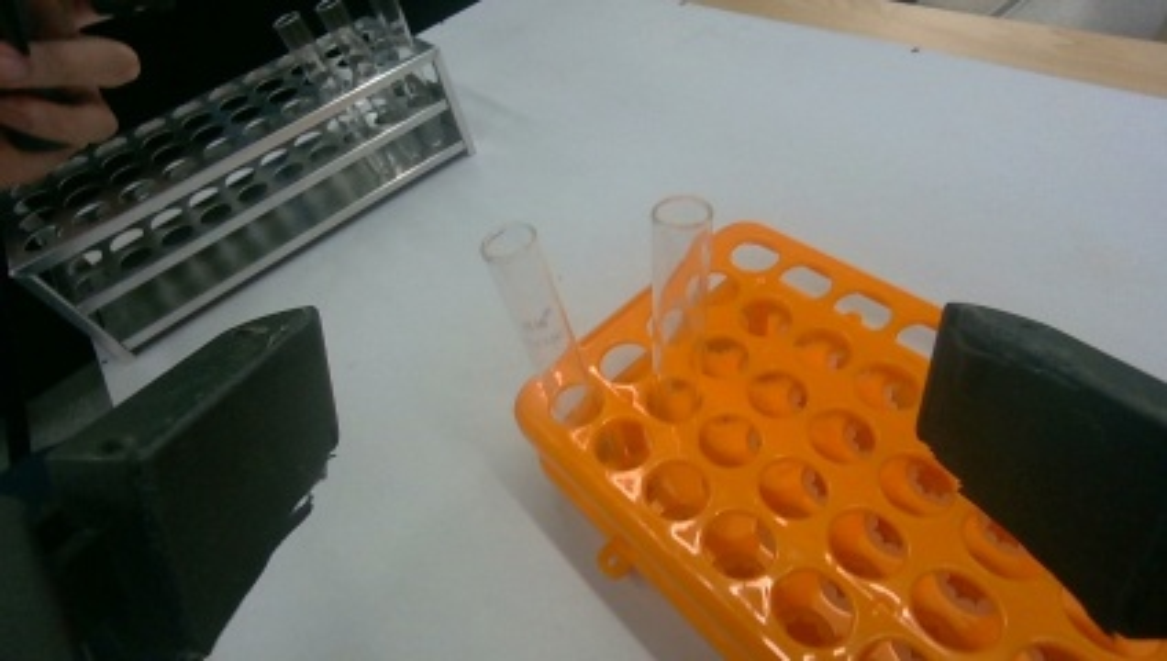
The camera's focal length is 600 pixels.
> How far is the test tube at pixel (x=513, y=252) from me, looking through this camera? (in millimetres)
154
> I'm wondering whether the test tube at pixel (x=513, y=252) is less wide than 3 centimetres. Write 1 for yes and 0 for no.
1
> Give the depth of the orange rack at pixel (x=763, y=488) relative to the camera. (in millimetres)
168
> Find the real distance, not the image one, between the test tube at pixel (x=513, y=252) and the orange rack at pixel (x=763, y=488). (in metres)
0.095
